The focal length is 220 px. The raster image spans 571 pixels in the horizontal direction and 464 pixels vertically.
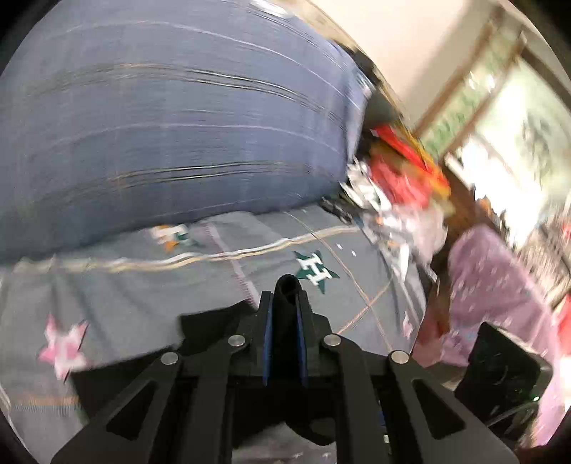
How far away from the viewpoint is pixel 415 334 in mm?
470

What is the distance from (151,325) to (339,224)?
530 mm

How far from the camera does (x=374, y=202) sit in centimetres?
64.1

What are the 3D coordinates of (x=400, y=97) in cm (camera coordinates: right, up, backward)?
(76.6, 93.3, -106.7)

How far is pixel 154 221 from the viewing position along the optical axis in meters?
0.326

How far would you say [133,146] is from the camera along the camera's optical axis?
22.8cm

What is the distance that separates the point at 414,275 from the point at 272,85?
664 mm

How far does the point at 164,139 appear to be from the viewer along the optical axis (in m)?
0.258

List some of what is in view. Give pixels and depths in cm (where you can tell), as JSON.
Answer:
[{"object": "grey sheet", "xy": [125, 296], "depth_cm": 22.4}, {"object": "large blue striped pillow", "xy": [161, 125], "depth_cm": 24.2}, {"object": "purple garment", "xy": [493, 285]}, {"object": "pants", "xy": [288, 285], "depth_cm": 12.3}]

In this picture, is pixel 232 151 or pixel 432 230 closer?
pixel 232 151

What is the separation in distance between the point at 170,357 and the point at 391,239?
0.640 metres

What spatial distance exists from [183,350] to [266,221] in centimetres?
33.4

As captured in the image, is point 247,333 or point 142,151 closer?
point 247,333

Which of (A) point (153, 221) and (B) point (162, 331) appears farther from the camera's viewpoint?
(A) point (153, 221)

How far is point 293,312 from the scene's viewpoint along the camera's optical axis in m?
0.106

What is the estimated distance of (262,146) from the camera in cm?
39.3

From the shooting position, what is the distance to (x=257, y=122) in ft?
1.167

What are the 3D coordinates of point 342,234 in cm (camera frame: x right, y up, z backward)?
(15.8, 1.5, -58.0)
